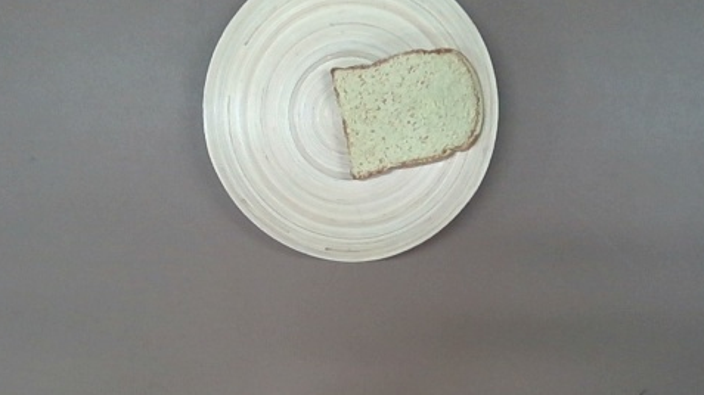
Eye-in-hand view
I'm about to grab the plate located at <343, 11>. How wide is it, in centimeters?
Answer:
30.2
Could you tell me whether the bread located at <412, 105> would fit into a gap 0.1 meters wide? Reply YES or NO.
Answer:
NO
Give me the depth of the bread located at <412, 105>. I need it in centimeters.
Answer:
58.1
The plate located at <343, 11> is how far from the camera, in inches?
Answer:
22.9
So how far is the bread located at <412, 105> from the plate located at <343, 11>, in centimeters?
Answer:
12.0
